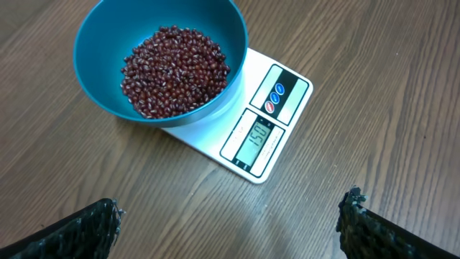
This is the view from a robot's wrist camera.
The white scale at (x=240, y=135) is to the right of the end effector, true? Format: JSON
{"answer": true}
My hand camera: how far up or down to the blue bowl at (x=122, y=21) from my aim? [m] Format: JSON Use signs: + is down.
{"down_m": -0.067}
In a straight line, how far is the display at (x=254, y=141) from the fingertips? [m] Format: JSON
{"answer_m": 0.185}
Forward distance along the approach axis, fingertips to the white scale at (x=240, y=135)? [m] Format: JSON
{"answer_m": 0.176}
